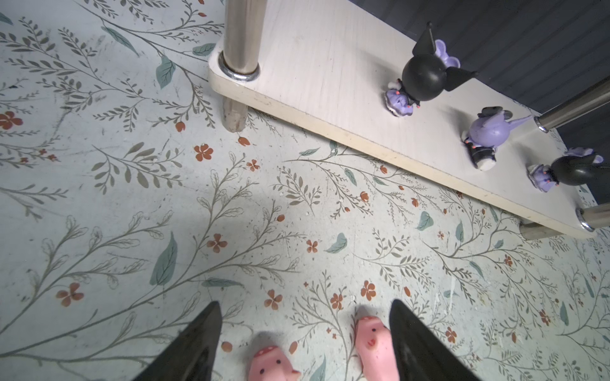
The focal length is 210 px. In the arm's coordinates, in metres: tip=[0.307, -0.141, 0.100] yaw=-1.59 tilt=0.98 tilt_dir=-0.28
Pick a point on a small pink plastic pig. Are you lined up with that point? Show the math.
Small pink plastic pig: at (373, 336)
Going straight down, the gripper lands at: (263, 310)
Gap right in the image ≈ 0.084 m
Gap up in the image ≈ -0.017 m
Image right, in the arm's axes = (cos(yaw), sin(yaw)) = (cos(-1.59), sin(-1.59)) = (-0.019, -1.000)
Image up, in the arm's axes = (-sin(yaw), cos(yaw)) = (1.000, -0.019)
Move = gap right × image right + gap up × image up = 0.084 × (-0.019, -1.000) + (-0.017) × (1.000, -0.019) = (-0.019, -0.084) m
Target = tip + move = (0.307, -0.141) + (-0.019, -0.084) = (0.288, -0.225) m
Distance to move = √((-0.019)² + (-0.084)²) = 0.086 m
Lined up (within 0.02 m)? 0.086 ≥ 0.02, so no
